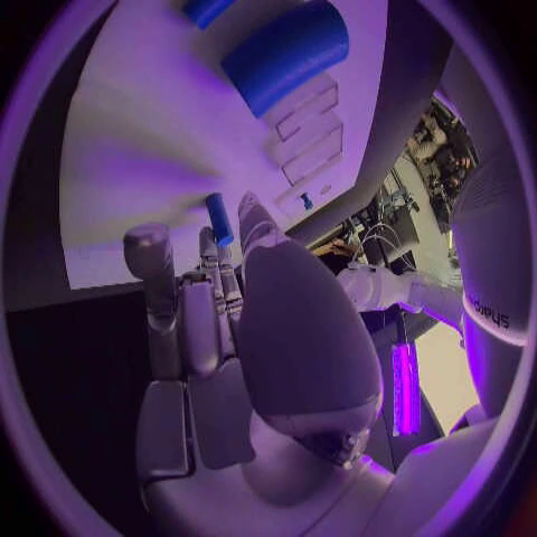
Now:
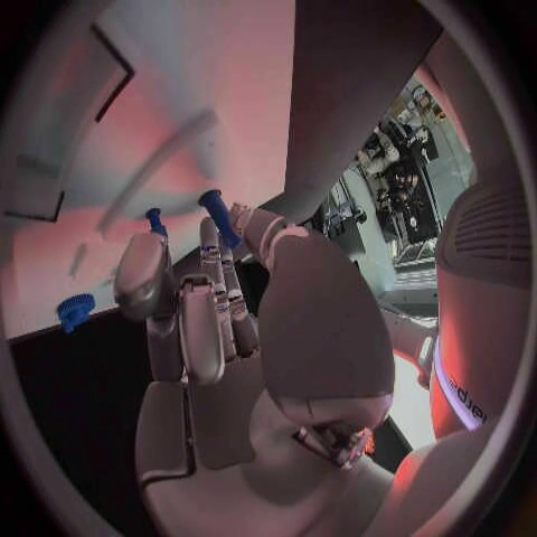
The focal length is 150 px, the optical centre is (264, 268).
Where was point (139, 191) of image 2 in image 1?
[307, 182]
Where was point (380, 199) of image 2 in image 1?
[432, 186]
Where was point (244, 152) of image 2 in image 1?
[344, 168]
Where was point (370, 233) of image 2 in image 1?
[424, 222]
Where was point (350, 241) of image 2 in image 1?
[404, 230]
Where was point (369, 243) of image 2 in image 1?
[423, 233]
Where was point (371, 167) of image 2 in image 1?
[420, 152]
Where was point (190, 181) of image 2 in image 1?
[323, 181]
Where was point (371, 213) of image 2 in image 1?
[425, 200]
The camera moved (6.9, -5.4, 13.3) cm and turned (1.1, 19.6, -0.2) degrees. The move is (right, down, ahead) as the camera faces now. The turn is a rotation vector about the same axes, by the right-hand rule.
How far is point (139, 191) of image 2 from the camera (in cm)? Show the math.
Match in image 1: (307, 182)
Lens distortion: too large to triangulate
Estimated depth ≈ 6.8 cm
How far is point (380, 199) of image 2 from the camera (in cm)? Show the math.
Match in image 1: (432, 186)
Lens distortion: too large to triangulate
Estimated depth ≈ 195.2 cm
